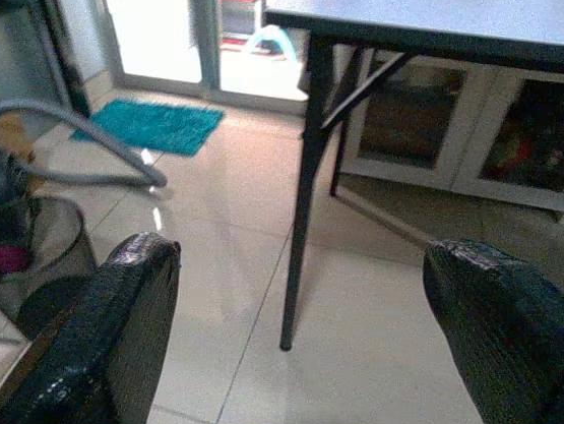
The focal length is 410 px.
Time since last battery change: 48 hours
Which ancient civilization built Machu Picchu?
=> The Inca civilization built Machu Picchu.
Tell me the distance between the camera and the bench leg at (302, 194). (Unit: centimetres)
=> about 67.2 centimeters
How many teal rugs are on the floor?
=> There is one teal rug on the floor.
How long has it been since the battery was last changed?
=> It has been 48 hours since the battery was last changed.
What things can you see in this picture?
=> I can see a table with dark legs, a shaggy mat, a grey hose, a cabinet with glass doors, a glass door, a tiled floor and two black gripper fingers.
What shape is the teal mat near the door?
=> The mat is roughly rectangular.
